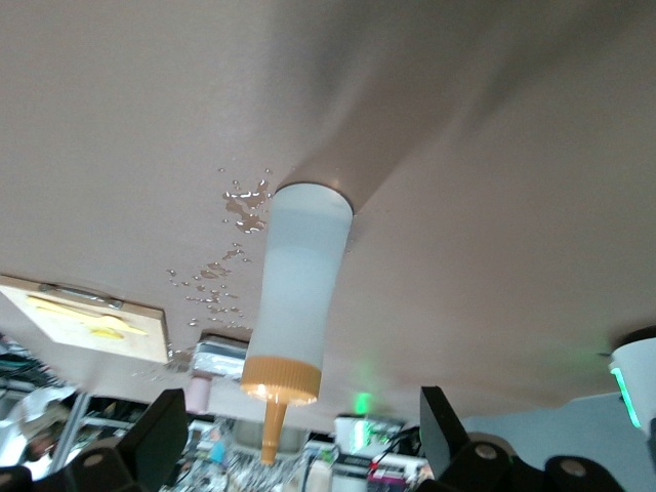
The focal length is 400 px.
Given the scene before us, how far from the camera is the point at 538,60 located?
0.208m

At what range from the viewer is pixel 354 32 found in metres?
0.207

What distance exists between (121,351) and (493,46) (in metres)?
0.903

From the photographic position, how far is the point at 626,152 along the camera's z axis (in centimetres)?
25.2

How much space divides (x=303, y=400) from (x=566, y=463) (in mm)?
179

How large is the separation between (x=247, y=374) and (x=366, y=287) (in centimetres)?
24.1

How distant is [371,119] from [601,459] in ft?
5.199

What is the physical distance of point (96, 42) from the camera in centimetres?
23.1

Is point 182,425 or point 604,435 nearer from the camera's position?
point 182,425

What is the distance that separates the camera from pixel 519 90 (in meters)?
0.225

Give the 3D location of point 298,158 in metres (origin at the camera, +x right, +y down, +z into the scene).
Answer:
(-0.024, -0.067, 0.296)

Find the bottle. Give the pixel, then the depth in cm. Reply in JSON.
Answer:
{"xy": [298, 283], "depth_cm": 28.1}

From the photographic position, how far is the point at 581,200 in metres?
0.295

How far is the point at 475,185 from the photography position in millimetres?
297

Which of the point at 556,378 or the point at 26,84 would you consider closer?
the point at 26,84

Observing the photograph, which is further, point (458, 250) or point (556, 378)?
point (556, 378)

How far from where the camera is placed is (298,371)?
249 mm

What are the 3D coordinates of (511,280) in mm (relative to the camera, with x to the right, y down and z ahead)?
(190, 34, 413)
